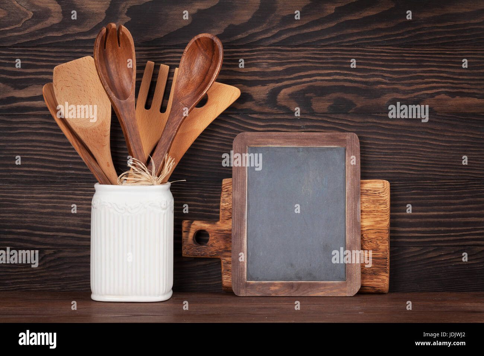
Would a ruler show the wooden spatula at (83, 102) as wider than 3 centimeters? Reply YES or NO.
YES
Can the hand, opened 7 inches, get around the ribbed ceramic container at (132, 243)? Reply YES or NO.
YES
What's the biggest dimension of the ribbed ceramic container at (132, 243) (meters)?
0.16 meters
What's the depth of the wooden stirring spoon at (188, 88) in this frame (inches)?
37 inches
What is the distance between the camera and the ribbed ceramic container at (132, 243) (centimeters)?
90 centimeters
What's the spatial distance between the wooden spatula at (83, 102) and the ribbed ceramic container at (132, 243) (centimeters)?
22 centimeters
